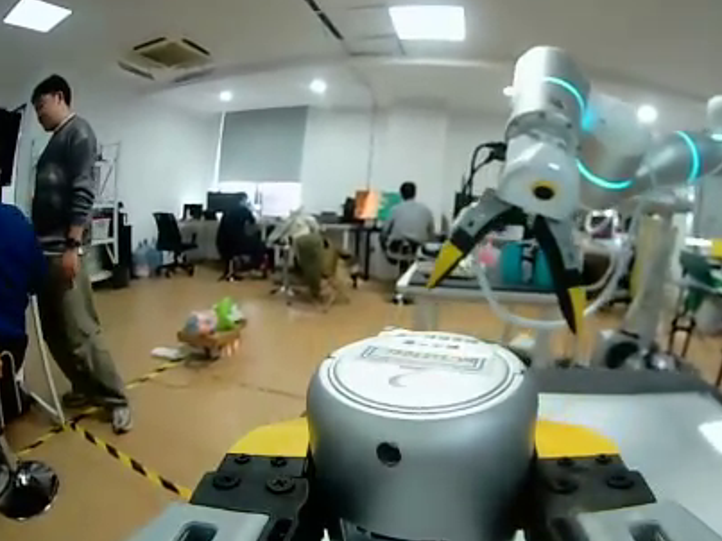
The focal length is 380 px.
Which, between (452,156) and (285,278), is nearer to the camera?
(285,278)

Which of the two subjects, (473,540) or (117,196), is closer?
(473,540)

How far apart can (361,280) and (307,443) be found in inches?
186.91

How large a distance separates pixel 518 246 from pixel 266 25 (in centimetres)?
297.5

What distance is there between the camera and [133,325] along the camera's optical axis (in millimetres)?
2823

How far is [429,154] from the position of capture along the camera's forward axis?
184.17 inches

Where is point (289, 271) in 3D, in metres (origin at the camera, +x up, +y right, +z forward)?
(-0.012, -0.770, 4.026)

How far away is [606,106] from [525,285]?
1.09 metres

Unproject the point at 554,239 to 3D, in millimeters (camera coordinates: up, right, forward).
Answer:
(33, 202, 361)

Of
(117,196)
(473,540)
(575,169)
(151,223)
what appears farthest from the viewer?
(151,223)

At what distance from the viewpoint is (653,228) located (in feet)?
5.60

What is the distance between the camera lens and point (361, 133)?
4.86 m

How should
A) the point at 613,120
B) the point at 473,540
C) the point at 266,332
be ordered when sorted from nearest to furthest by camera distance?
the point at 473,540, the point at 613,120, the point at 266,332

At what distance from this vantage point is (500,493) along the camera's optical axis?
0.06 metres

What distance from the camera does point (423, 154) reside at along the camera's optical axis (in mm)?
4695

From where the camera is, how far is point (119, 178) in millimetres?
4150

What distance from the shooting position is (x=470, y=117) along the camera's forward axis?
4.51 metres

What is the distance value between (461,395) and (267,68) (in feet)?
14.88

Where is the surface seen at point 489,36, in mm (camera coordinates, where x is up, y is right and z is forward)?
(2099, 1065, 2778)

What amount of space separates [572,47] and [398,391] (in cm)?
373.4

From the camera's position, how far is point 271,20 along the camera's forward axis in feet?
9.03

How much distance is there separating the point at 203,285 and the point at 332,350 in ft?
7.88
